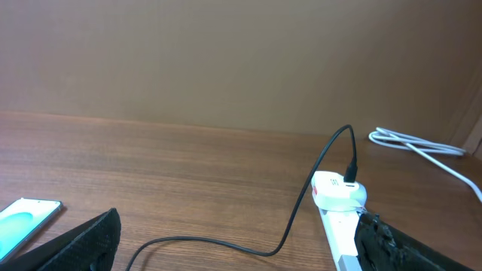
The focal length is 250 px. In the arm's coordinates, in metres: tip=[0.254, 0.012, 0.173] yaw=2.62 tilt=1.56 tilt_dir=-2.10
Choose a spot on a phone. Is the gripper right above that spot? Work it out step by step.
Phone: pixel (28, 213)
Going straight down, the gripper lands: below the picture
Gap right in the picture ≈ -0.272 m
Gap up in the picture ≈ 0.178 m
Picture right, in the arm's axes = (cos(yaw), sin(yaw)) = (cos(2.62), sin(2.62)) = (-0.867, 0.498)
Picture up, in the arm's axes = (-sin(yaw), cos(yaw)) = (-0.498, -0.867)
Move = gap right × picture right + gap up × picture up = -0.272 × (-0.867, 0.498) + 0.178 × (-0.498, -0.867) = (0.147, -0.290) m
New position = tip + move = (0.254, 0.012) + (0.147, -0.290) = (0.401, -0.278) m
Length of the move = √(0.147² + (-0.290)²) = 0.325 m
Lined up (within 0.02 m)? 0.325 ≥ 0.02, so no
